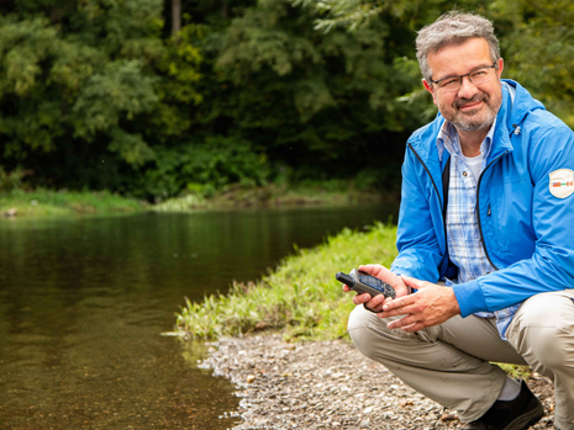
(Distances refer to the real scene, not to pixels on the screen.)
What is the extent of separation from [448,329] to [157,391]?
1855mm

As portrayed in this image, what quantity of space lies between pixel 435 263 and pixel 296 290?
10.2ft

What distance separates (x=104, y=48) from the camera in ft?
82.9

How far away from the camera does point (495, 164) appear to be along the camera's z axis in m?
2.79

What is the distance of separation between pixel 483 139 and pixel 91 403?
2340 millimetres

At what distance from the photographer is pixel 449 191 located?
294 cm

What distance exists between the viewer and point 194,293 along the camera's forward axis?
724 cm

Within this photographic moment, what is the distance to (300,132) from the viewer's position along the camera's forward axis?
30234 mm

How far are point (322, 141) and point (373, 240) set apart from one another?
2156 cm

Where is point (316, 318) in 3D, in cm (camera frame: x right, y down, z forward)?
(21, 73, 551)

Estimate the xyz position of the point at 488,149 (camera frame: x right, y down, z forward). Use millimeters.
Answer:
(727, -236, 2837)

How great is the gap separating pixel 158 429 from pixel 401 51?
89.0 feet

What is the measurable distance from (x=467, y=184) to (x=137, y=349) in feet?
9.69

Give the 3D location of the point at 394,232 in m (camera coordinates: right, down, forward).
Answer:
(1.20, 0.19, 8.80)

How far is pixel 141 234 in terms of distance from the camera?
1433 cm

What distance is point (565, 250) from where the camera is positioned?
2539 millimetres

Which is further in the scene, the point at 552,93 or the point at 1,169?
the point at 1,169

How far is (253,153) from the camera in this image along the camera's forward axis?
29097mm

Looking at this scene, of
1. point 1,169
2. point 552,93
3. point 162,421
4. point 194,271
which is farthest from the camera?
point 1,169

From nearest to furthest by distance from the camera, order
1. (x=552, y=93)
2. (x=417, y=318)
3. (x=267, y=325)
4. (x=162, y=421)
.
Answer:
(x=417, y=318), (x=162, y=421), (x=267, y=325), (x=552, y=93)

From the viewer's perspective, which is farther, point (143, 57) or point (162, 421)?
point (143, 57)

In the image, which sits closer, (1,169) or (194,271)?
(194,271)

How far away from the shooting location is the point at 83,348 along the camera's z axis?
206 inches
